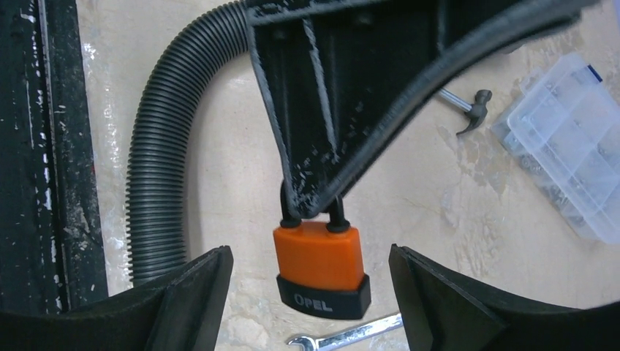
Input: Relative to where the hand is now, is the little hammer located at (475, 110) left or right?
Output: right
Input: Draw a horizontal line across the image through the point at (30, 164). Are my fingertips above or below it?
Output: below
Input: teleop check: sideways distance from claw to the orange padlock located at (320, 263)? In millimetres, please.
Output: right 4
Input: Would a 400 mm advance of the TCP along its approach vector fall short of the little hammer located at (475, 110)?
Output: nope
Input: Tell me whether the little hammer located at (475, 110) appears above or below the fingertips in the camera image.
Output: above
